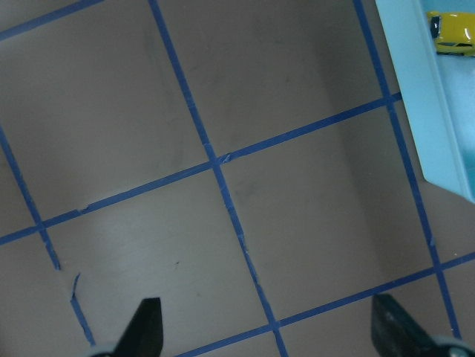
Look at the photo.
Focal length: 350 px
Operator: left/right distance from the fingertips to the yellow beetle car
Robot: Right: 23.2 centimeters.
Operator: Going 45 centimeters along the direction the fingers point: short of the yellow beetle car still? Reply YES or NO.
Robot: NO.
Operator: Does the robot need to move its hand up or down, as its camera sees things, to point at the yellow beetle car?
Robot: Up.
